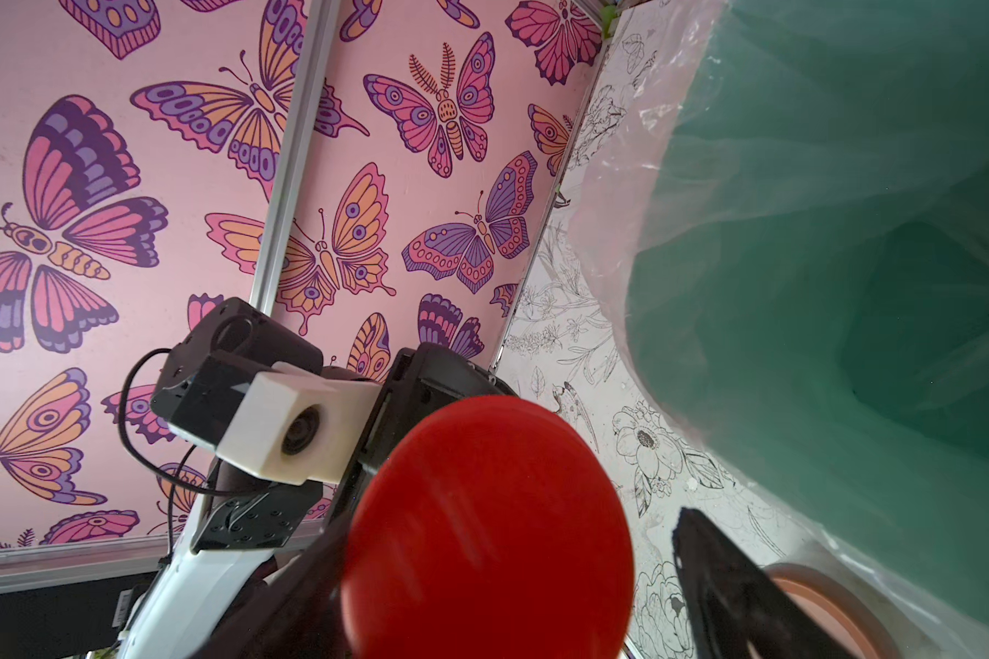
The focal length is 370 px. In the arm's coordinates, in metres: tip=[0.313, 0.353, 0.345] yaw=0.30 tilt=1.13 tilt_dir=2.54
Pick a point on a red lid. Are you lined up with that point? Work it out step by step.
Red lid: at (492, 530)
Going straight down, the gripper lands at: (865, 486)
Offset right in the picture ≈ 0.013 m (measured parallel to the ground, though from here the point appears left of the landing spot)
Offset up in the picture ≈ 0.003 m
Picture right, in the arm's axes = (cos(yaw), sin(yaw)) = (cos(0.30), sin(0.30)) = (0.955, 0.296)
Picture up, in the arm's axes = (-sin(yaw), cos(yaw)) = (-0.296, 0.955)
Move = offset right × picture right + offset up × picture up = 0.013 × (0.955, 0.296) + 0.003 × (-0.296, 0.955) = (0.012, 0.007) m
Goal = tip + move = (0.313, 0.353) + (0.012, 0.007) = (0.325, 0.360) m
Distance to move = √(0.012² + 0.007²) = 0.014 m
Lined up (within 0.02 m)? 0.014 < 0.02, so yes
